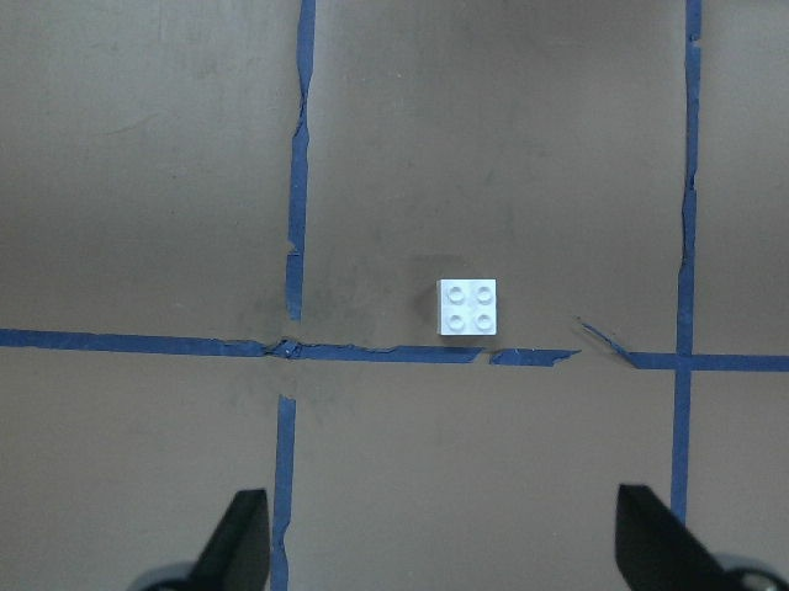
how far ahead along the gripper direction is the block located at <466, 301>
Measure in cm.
About 17 centimeters.
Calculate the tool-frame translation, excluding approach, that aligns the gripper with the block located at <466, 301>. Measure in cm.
The gripper should go 3 centimeters right and 4 centimeters up.
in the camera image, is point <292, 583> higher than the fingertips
No.
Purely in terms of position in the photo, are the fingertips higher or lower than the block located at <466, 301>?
In the photo, the fingertips appear lower than the block located at <466, 301>.
